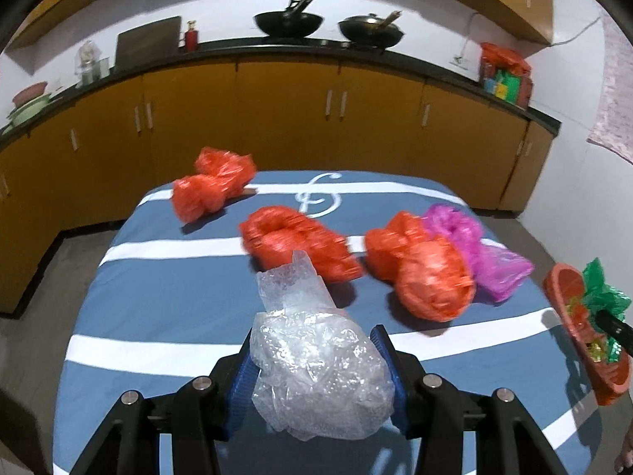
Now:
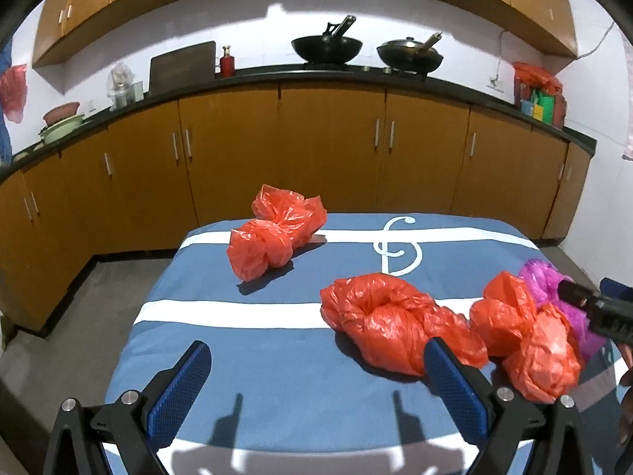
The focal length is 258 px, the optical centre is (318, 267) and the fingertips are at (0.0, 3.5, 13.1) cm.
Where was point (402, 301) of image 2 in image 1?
[294, 225]
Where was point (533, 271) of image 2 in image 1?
[436, 213]
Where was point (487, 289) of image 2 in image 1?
[388, 226]
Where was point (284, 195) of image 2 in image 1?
[220, 154]
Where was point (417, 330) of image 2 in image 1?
[303, 246]
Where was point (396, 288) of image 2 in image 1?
[291, 216]
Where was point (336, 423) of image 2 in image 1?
[240, 323]
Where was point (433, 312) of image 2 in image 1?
[319, 233]
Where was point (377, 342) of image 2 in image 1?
[271, 255]
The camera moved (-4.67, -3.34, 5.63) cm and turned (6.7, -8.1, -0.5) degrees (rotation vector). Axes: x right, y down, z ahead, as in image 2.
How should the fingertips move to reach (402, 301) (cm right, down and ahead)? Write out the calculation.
Match in image 1: (294, 225)
Lens distortion: small
With the camera's turn undone = (294, 225) rotated by (-6.7, 8.1, 0.5) degrees = (331, 256)
Disparity in x = 331 - 402 = -71 px
Pixels from centre = 331 - 318 = 13 px
Depth = (focal length * move right - pixels from centre * move ahead) / disparity = (258 * (-4.67) - 13 * 5.63) / (-71) = (-1204.86 - 73.19) / (-71) = -1278.05 / (-71) = 18.0 cm
Right of the camera: about 6.1 cm
Down from the camera: about 2.5 cm
Offset = (right, down, depth) - fingertips = (6.1, 2.5, 18.0) - (0.0, 3.5, 13.1) = (6.1, -1.0, 4.9) cm
Between the fingers? no
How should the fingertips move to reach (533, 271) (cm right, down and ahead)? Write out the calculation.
Match in image 1: (436, 213)
Lens distortion: too large to triangulate
Depth by eye: about 19.0 cm
Right of the camera: about 21.4 cm
Down from the camera: about 0.4 cm
Offset = (right, down, depth) - fingertips = (21.4, 0.4, 19.0) - (0.0, 3.5, 13.1) = (21.4, -3.1, 5.9) cm
Between the fingers? no
